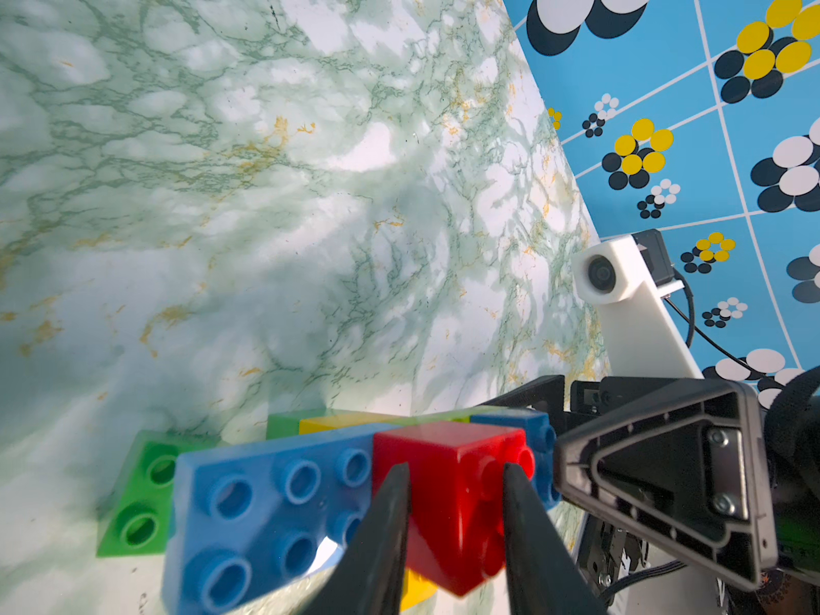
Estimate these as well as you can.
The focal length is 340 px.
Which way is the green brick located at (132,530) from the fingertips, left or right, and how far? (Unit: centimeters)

10.2 cm to the left, roughly.

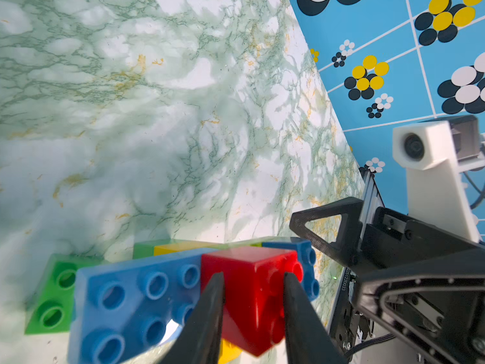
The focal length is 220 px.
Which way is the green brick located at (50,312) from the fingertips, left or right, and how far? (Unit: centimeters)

10.2 cm to the left, roughly.

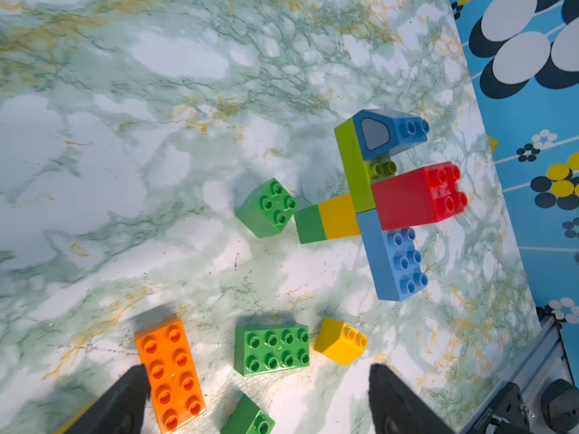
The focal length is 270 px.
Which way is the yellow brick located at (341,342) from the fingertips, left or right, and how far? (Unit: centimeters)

8.1 cm to the right, roughly.

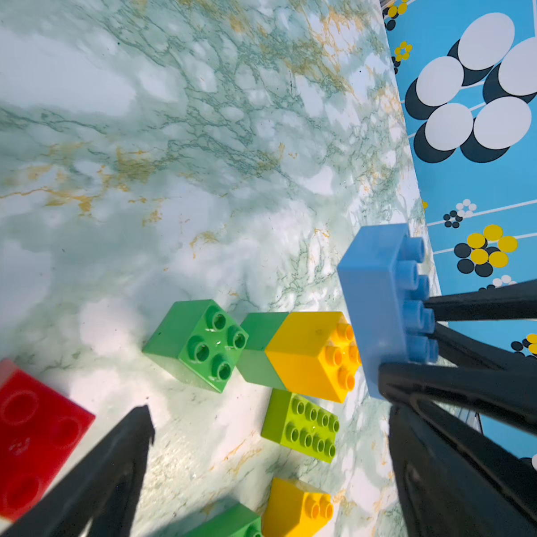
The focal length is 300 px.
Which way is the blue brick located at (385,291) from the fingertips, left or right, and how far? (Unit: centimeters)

4.0 cm to the right, roughly.

